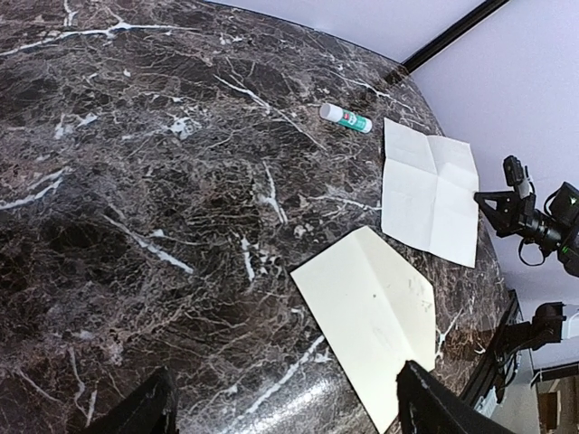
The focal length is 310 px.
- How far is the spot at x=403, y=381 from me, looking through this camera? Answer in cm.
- It's 8.7 cm away.
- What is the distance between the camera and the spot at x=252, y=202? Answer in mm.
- That's 299 mm.
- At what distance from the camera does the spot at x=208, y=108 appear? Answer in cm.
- Its depth is about 31.1 cm.
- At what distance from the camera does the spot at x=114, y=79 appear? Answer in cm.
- Somewhere near 25.8 cm.
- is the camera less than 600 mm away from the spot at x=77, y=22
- Yes.
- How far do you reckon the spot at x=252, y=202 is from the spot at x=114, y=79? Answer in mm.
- Roughly 191 mm.
